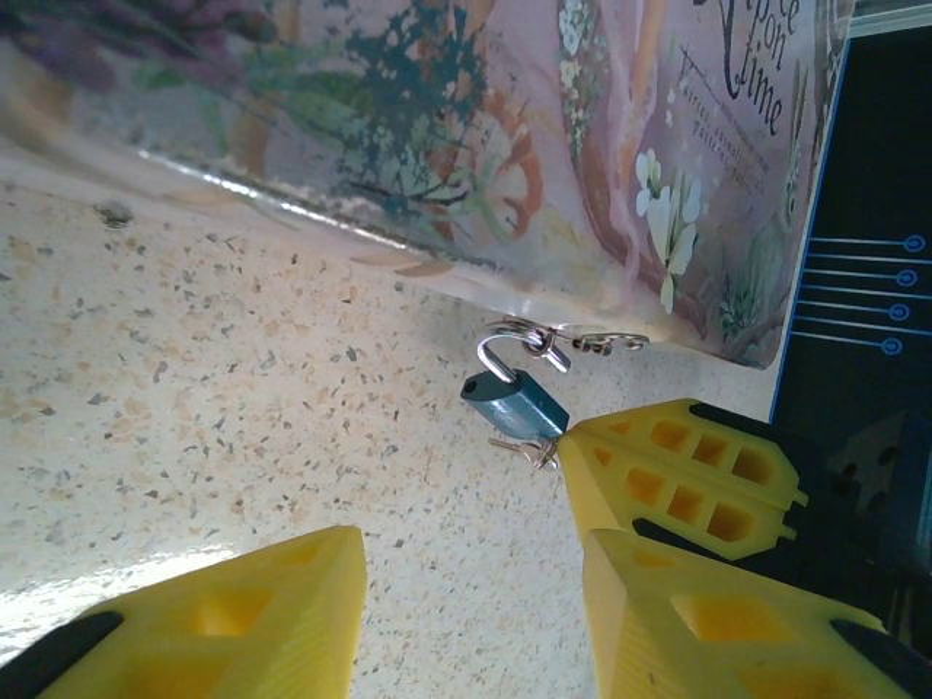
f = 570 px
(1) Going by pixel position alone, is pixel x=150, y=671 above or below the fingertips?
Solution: Below.
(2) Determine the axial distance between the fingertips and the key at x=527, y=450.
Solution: 80 mm.
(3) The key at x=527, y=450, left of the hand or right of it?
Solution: Right.
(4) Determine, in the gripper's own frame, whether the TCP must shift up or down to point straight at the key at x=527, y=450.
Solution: Down.
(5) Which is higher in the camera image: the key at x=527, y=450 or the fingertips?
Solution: The key at x=527, y=450.
